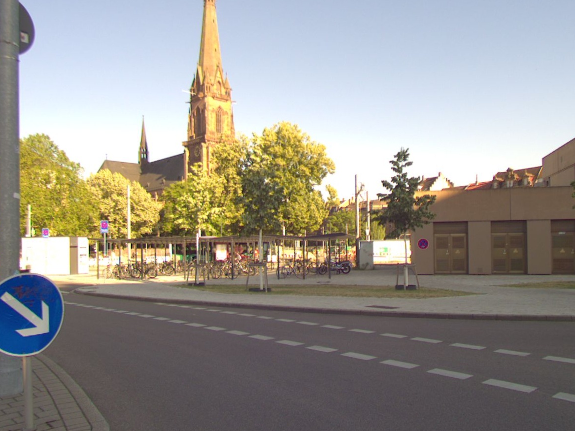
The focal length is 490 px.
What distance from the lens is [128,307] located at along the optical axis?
46.7 ft

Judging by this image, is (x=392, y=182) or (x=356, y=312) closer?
(x=356, y=312)

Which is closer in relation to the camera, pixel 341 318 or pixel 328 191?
pixel 341 318

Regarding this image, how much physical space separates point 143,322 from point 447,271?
2003 cm

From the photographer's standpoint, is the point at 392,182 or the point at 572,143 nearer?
the point at 392,182

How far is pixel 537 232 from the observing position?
25.5 m

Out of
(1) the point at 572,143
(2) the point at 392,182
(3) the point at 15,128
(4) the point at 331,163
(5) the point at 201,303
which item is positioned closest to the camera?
(3) the point at 15,128

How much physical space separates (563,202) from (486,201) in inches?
151

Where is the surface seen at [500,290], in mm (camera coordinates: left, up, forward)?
(-8298, -2829, 18794)

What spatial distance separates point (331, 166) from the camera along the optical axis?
72844 millimetres

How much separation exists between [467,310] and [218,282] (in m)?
19.1

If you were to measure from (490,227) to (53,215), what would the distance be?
230 ft

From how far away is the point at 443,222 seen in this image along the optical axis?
87.2ft

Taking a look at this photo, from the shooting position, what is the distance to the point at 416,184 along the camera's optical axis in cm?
2033

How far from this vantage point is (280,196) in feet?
62.8

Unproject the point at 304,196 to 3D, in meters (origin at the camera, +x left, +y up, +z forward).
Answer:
(-2.75, 2.89, 76.10)

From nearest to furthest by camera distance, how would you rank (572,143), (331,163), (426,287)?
1. (426,287)
2. (572,143)
3. (331,163)

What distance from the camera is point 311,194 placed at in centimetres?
7639

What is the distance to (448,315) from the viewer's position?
10.8 metres

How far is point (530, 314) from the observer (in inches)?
420

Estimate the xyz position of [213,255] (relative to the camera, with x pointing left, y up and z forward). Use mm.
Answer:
(8280, -4427, 55255)

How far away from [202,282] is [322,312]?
59.7ft

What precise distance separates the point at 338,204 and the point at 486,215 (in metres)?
48.6
